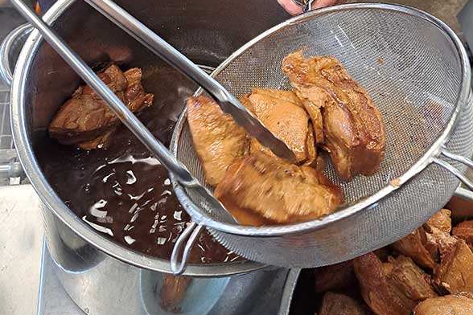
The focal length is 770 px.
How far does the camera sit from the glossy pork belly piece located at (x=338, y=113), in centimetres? 61.1 centimeters
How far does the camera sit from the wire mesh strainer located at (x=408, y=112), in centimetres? 66.3 centimeters
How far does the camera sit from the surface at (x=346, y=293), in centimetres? 67.6 centimeters
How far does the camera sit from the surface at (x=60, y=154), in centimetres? 72.9 centimeters
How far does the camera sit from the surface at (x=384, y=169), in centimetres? 64.1 centimeters
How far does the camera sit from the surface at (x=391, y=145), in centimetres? 65.6 centimeters
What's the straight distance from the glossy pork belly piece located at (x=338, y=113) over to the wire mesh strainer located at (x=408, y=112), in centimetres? 8.3 centimeters
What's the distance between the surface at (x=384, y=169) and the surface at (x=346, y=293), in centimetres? 12.1 centimeters
